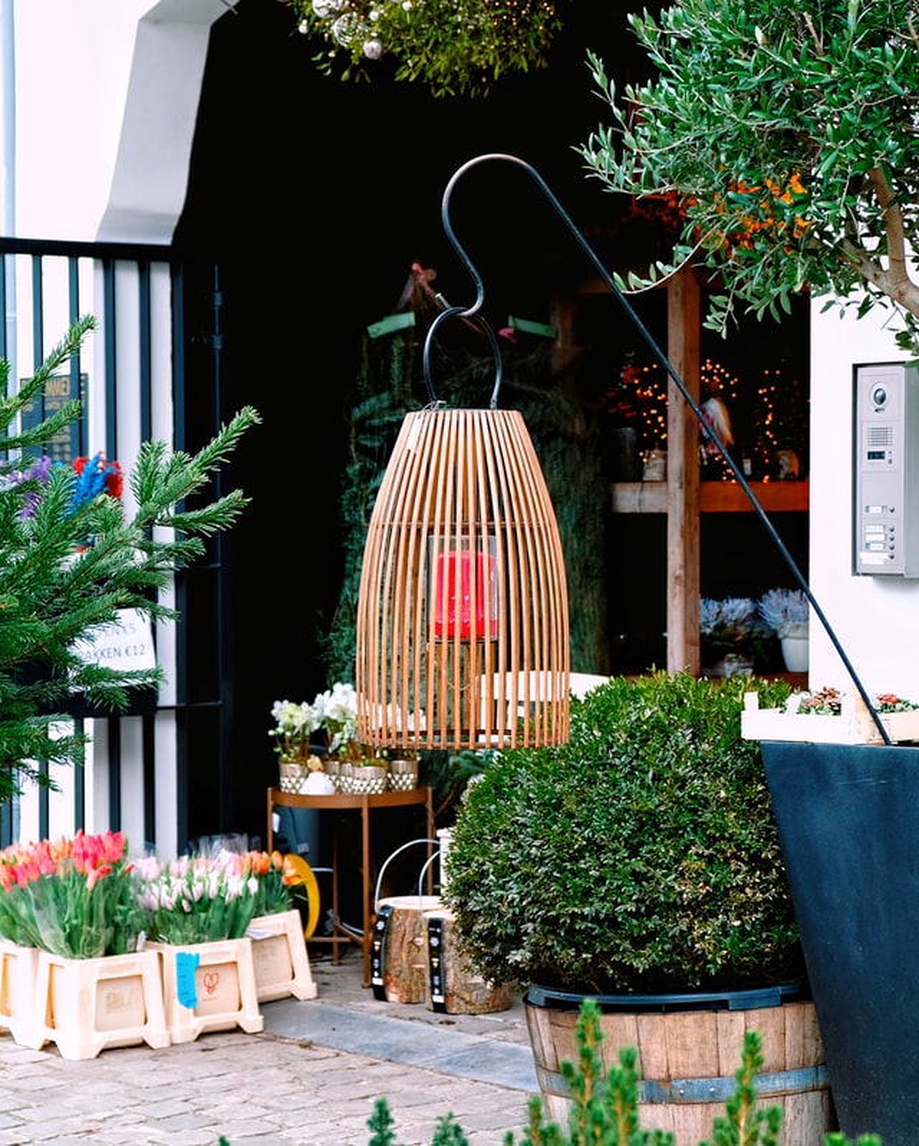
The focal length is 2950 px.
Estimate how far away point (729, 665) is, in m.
11.390
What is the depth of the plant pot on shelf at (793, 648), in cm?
1127.7
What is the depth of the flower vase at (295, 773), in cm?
1123.4
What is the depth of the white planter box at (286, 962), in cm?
1015.6
